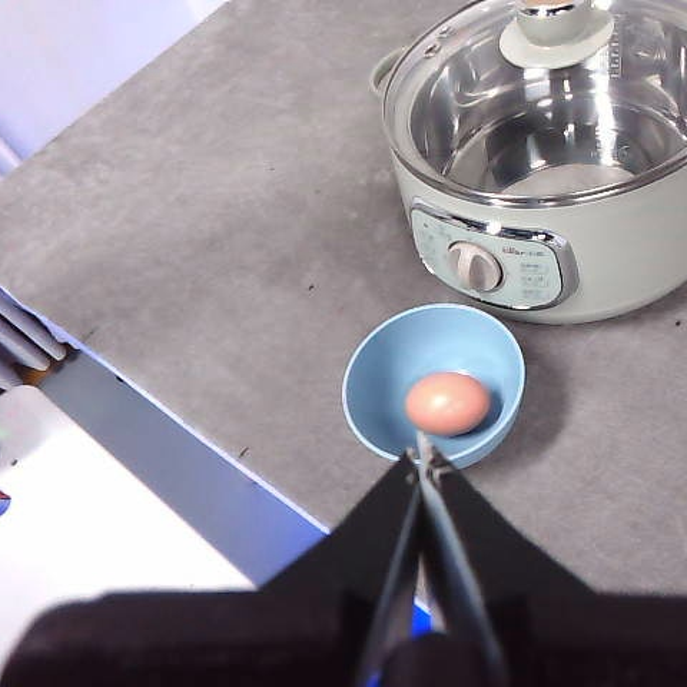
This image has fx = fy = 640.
[request] So how long's the tan egg? Report lengths in cm. Answer in a sentence.
[reply] Physically, the tan egg is about 5.9 centimetres in length.
[request] Need depth of the plate from the camera. Report lengths in cm. Answer in a sentence.
[reply] Along the camera's viewing axis, the plate is 45.0 centimetres out.
[request] Judging by the image, how wide do you think the tan egg is? Report lengths in cm. Answer in a sentence.
[reply] Side to side, the width of the tan egg is about 4.2 centimetres.
